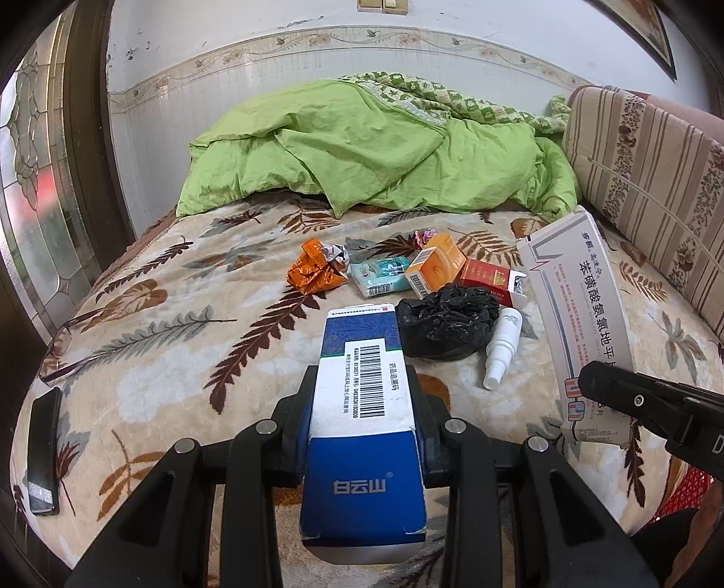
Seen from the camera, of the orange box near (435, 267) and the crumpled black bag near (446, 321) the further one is the orange box.
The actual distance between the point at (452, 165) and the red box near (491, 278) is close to 394 millimetres.
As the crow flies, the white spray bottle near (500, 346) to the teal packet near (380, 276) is 161 millimetres.
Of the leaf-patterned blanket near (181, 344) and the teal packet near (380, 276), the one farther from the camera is the teal packet.
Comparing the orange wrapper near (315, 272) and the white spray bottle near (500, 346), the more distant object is the orange wrapper.
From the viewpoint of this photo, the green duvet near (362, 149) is 514 millimetres away.
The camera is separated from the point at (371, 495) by 62 millimetres.
